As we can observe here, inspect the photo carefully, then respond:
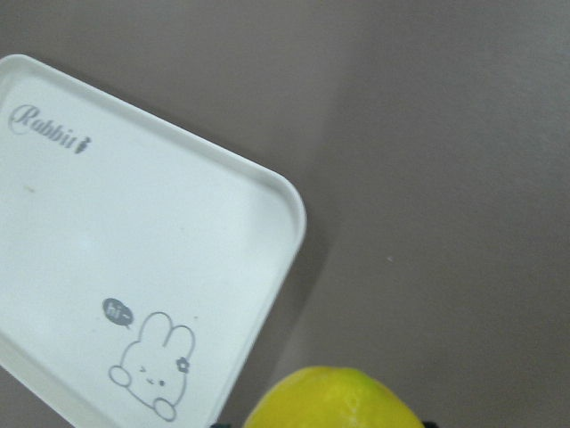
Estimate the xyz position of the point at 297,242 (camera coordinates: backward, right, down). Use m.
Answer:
(-0.267, 0.008, 0.020)

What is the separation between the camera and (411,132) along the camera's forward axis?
0.847 feet

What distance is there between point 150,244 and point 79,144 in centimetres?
11.0

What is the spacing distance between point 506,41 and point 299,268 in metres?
0.188

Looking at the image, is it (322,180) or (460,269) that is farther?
(322,180)

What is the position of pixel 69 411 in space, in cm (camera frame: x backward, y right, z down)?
(-29.9, -15.8, 14.5)

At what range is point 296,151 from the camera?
27.8 cm

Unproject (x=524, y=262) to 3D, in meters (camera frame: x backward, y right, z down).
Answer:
(-0.233, 0.135, 0.028)

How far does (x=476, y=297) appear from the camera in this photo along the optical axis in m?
0.238

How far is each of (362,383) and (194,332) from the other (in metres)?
0.155

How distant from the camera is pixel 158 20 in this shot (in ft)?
1.069

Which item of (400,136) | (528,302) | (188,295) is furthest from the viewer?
(188,295)

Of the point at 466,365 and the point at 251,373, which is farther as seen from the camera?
the point at 251,373

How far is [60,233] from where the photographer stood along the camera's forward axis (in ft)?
1.095

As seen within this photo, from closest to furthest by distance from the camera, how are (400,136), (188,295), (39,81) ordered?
1. (400,136)
2. (188,295)
3. (39,81)

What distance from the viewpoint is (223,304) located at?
28.1cm

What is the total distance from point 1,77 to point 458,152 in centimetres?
38.5

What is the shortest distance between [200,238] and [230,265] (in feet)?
0.098

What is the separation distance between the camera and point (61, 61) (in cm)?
35.6

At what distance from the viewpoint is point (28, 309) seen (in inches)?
13.15

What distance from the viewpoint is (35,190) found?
347 mm

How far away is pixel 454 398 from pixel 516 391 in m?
0.032

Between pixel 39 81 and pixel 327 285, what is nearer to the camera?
pixel 327 285
